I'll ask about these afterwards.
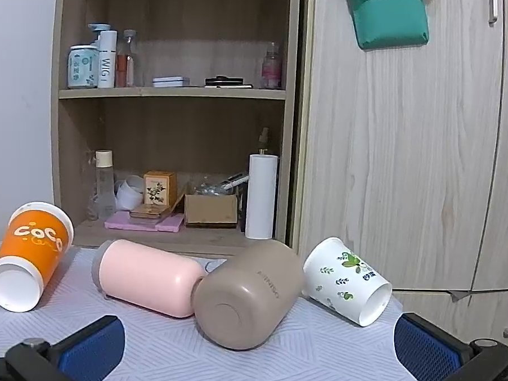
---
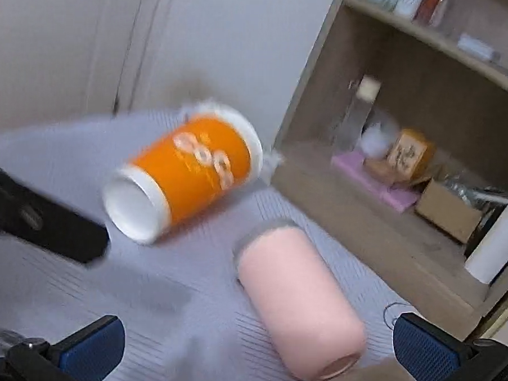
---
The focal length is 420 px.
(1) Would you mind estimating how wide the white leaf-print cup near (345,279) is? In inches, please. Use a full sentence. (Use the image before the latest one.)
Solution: The physical width of the white leaf-print cup near (345,279) comes out to 2.5 in.
